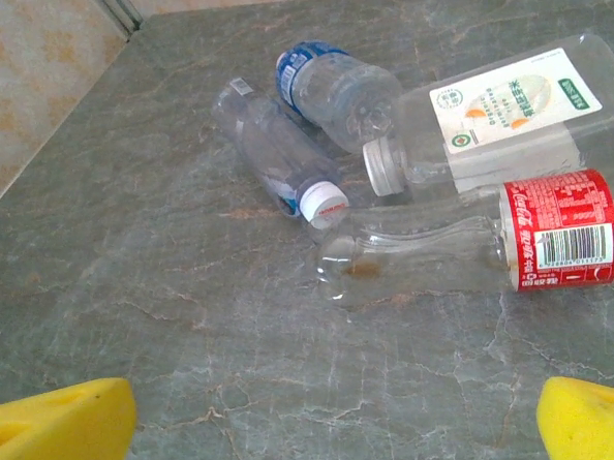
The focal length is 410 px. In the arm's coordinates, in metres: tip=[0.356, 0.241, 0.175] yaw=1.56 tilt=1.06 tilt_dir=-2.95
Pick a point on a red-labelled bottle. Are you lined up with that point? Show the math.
Red-labelled bottle: pixel (465, 253)
Where the gripper would land if it went straight down: (433, 455)
Error right in the image ≈ 0.036 m
Error up in the image ≈ 0.093 m
Image right, in the arm's axes = (cos(yaw), sin(yaw)) = (cos(1.56), sin(1.56)) = (0.011, 1.000)
Image up, in the arm's axes = (-sin(yaw), cos(yaw)) = (-1.000, 0.011)
Move = error right · image right + error up · image up = 0.036 · (0.011, 1.000) + 0.093 · (-1.000, 0.011) = (-0.093, 0.037) m
New position = tip + move = (0.356, 0.241) + (-0.093, 0.037) = (0.263, 0.278) m
Distance to move = √((-0.093)² + 0.037²) = 0.100 m
Lined up (within 0.02 m)? 0.100 ≥ 0.02, so no
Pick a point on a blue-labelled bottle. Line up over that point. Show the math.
Blue-labelled bottle: pixel (331, 88)
Where the gripper would land if it went straight down: (433, 455)
Error right in the image ≈ -0.031 m
Error up in the image ≈ 0.230 m
Image right, in the arm's axes = (cos(yaw), sin(yaw)) = (cos(1.56), sin(1.56)) = (0.011, 1.000)
Image up, in the arm's axes = (-sin(yaw), cos(yaw)) = (-1.000, 0.011)
Move = error right · image right + error up · image up = -0.031 · (0.011, 1.000) + 0.230 · (-1.000, 0.011) = (-0.230, -0.028) m
New position = tip + move = (0.356, 0.241) + (-0.230, -0.028) = (0.126, 0.213) m
Distance to move = √((-0.230)² + (-0.028)²) = 0.232 m
Lined up already (within 0.02 m)? 0.232 ≥ 0.02, so no
